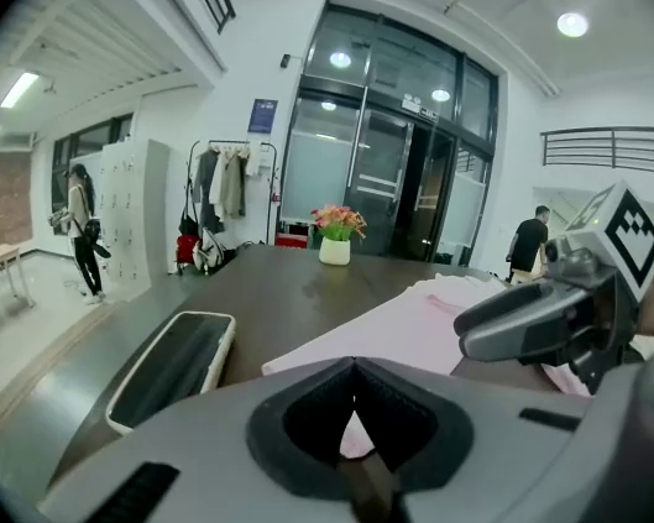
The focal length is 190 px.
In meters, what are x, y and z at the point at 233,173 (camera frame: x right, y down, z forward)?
(-0.955, -0.874, 1.716)

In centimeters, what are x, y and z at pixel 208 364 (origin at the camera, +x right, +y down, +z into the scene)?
(-11.4, 9.6, 15.2)

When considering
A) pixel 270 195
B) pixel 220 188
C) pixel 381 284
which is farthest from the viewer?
pixel 270 195

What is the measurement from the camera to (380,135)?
234.6 cm

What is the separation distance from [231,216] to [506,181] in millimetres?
4275

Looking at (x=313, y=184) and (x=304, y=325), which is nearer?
(x=304, y=325)

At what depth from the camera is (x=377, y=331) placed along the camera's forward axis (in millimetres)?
275

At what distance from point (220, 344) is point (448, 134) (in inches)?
143.66

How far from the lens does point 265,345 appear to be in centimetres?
22.8

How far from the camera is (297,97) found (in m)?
2.13

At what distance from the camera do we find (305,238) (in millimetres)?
2238

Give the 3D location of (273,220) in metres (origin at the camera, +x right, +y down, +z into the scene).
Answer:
(-0.725, -0.552, 2.502)

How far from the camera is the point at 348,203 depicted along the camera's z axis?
2582mm

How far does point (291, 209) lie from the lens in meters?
2.66

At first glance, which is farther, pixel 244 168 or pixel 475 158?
pixel 475 158

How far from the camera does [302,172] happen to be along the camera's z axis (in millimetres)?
2509

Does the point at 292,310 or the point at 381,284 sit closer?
the point at 292,310

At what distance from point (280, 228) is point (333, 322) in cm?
263.5

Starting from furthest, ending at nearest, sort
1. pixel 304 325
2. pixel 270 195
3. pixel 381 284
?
pixel 270 195 > pixel 381 284 > pixel 304 325

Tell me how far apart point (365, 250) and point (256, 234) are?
1601mm

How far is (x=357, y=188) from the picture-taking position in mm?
2578

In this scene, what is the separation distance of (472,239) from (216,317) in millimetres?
4006

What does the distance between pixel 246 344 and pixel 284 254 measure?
0.44 m
